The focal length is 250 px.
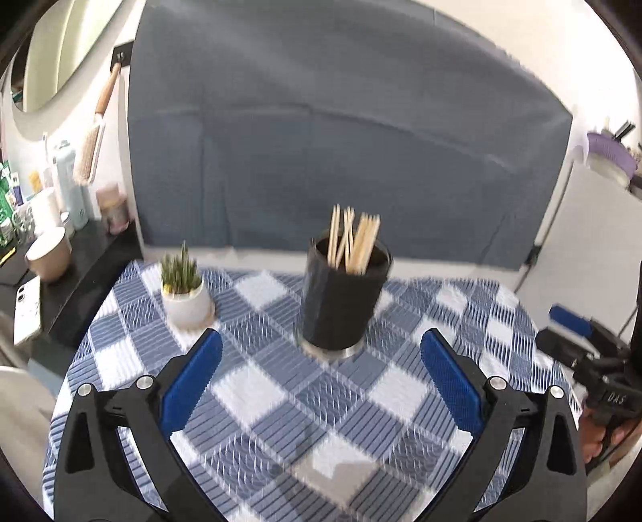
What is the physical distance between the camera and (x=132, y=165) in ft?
1.267

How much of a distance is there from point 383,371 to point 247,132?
0.464 m

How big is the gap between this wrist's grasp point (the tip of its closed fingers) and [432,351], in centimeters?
6.1

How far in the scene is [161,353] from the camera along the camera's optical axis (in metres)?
0.293

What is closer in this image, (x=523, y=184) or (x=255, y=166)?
(x=255, y=166)

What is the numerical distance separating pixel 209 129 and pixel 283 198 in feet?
0.669

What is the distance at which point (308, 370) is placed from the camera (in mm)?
328

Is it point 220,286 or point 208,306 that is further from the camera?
point 220,286

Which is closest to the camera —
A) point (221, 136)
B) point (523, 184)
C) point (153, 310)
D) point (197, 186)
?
point (153, 310)

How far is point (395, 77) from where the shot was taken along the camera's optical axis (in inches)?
13.73

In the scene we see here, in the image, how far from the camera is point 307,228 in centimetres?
52.3

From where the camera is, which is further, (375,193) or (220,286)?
(375,193)

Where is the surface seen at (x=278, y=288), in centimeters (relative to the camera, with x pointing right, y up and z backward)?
(-8.0, -5.2, -46.2)

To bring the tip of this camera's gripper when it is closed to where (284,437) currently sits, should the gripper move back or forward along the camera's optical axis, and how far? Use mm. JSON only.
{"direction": "forward", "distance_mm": 109}

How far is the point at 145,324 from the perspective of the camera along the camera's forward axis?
0.325 m

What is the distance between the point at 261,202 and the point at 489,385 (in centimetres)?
47.7

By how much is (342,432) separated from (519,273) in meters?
0.848

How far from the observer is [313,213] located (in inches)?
19.80

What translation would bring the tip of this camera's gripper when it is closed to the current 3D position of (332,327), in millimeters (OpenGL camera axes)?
(15, -52, -184)

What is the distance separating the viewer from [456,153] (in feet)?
1.450

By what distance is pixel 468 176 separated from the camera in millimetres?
475

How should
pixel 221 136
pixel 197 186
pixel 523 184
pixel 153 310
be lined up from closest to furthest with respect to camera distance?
1. pixel 153 310
2. pixel 221 136
3. pixel 197 186
4. pixel 523 184

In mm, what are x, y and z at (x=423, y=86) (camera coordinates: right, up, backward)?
(198, 337, -359)

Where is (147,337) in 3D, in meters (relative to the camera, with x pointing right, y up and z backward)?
(-0.272, -0.121, -0.307)

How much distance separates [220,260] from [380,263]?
1.248 ft

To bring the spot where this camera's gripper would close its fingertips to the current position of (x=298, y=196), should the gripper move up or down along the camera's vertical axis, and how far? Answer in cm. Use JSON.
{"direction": "up", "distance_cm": 16.2}

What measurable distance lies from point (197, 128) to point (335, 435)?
21.28 inches
